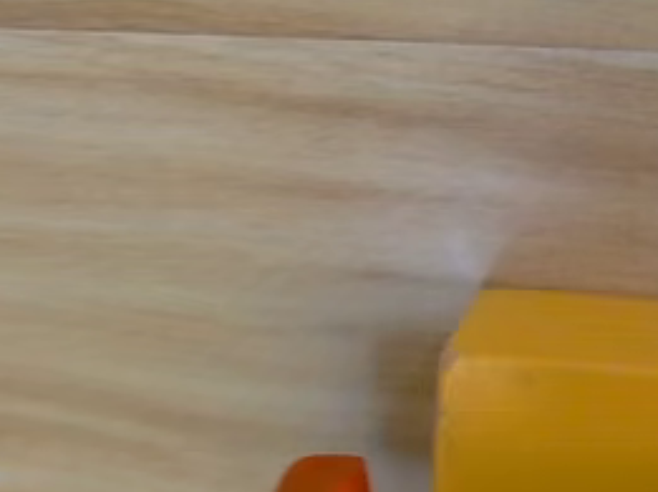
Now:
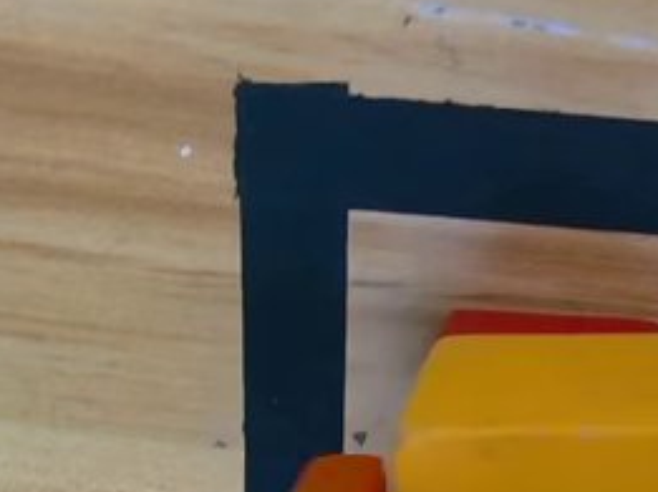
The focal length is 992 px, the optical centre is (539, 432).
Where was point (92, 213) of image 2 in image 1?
out of view
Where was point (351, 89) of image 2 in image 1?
out of view
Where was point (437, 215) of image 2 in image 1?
out of view
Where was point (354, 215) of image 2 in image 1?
out of view
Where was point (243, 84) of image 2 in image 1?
out of view
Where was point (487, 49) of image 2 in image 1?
out of view
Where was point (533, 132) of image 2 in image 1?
out of view
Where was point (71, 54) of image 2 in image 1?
out of view
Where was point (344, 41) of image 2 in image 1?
out of view
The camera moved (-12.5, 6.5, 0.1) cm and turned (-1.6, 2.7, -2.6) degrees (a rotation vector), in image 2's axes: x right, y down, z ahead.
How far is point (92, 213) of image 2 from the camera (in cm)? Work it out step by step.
Same point in image 1: out of view, so can't triangulate
Depth: about 18.2 cm
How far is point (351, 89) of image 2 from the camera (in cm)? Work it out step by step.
Same point in image 1: out of view, so can't triangulate
Depth: about 17.3 cm
